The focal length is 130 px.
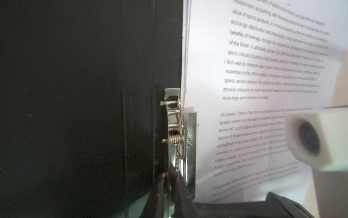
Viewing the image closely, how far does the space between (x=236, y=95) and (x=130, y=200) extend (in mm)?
112

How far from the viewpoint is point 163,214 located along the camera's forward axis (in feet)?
0.255

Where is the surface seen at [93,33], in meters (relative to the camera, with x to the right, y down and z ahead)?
(-0.041, -0.036, 0.063)

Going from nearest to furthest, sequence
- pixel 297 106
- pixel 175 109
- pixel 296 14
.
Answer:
pixel 175 109 < pixel 296 14 < pixel 297 106

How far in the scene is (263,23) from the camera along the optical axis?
0.378 feet

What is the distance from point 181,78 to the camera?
8.9 centimetres

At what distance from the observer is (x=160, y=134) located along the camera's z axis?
0.087m

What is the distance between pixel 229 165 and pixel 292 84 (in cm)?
11.3

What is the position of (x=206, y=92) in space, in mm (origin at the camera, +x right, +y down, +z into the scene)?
(24, -12, 99)

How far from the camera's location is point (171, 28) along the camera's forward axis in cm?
8.0

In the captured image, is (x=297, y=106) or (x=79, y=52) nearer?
(x=79, y=52)

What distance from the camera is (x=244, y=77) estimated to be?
0.115 metres

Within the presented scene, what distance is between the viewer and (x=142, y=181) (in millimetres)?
87

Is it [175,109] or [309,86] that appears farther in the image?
[309,86]

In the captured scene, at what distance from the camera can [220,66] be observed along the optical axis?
10.2cm

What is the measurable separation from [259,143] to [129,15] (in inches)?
6.16

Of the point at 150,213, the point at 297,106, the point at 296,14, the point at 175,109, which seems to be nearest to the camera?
the point at 150,213

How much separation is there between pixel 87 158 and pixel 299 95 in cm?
22.0

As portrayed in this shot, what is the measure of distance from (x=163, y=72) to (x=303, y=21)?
167 mm

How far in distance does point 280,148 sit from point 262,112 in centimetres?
6.1

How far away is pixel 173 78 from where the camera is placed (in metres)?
0.086

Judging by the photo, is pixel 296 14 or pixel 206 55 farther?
pixel 296 14

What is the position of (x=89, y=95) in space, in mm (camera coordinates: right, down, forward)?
(-45, -6, 66)
